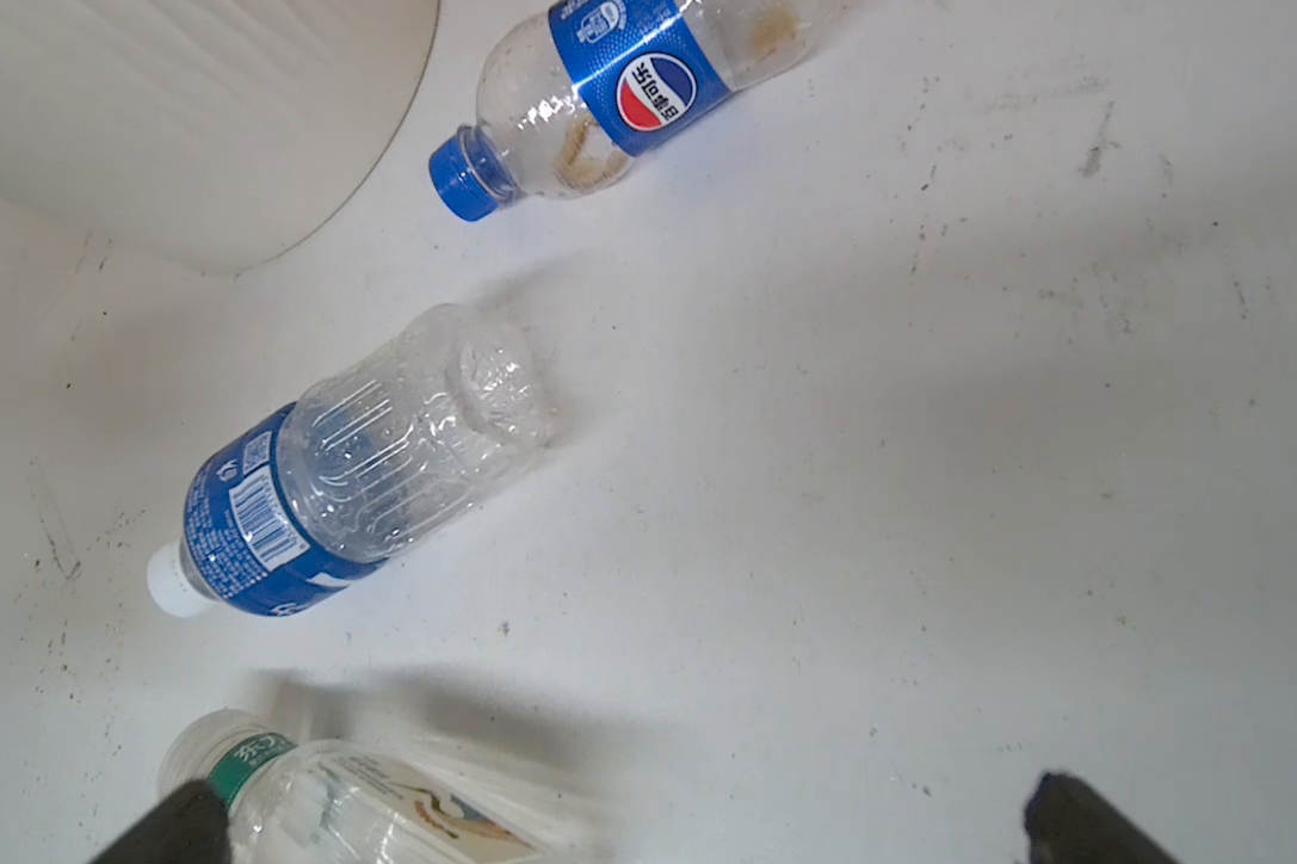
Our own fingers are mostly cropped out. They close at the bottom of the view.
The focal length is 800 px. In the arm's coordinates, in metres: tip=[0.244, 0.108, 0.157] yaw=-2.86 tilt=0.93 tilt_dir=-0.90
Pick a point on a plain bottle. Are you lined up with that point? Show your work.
Plain bottle: at (692, 18)
Going straight down, the gripper lands at: (864, 752)
Offset right in the picture ≈ -0.021 m
Offset up in the picture ≈ 0.199 m
Picture right, in the arm's axes = (cos(yaw), sin(yaw)) = (cos(-2.86), sin(-2.86)) = (-0.961, -0.278)
Picture up, in the arm's axes = (-sin(yaw), cos(yaw)) = (0.278, -0.961)
Move = offset right * picture right + offset up * picture up = -0.021 * (-0.961, -0.278) + 0.199 * (0.278, -0.961) = (0.076, -0.185) m
Target = tip + move = (0.244, 0.108) + (0.076, -0.185) = (0.320, -0.077) m
Distance to move = sqrt(0.076^2 + (-0.185)^2) = 0.200 m
Lined up (within 0.02 m)? 0.200 >= 0.02, so no
